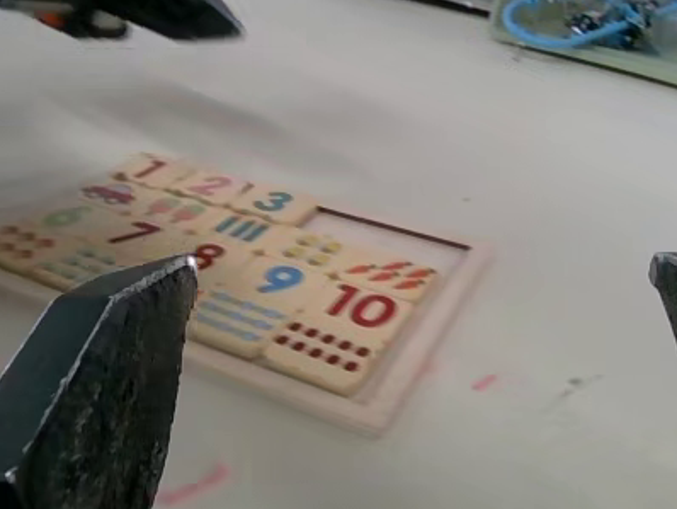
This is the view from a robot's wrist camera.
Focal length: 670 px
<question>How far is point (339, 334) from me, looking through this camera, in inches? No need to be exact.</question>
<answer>Roughly 9 inches.</answer>
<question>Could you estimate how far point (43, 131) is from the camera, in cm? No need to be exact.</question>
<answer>Estimated at 40 centimetres.</answer>
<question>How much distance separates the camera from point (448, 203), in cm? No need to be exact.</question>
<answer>Roughly 33 centimetres from the viewpoint.</answer>
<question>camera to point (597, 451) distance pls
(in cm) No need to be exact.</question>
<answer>20 centimetres, roughly.</answer>
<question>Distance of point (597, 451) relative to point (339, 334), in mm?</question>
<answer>About 92 millimetres.</answer>
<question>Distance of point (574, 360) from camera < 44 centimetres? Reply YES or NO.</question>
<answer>YES</answer>
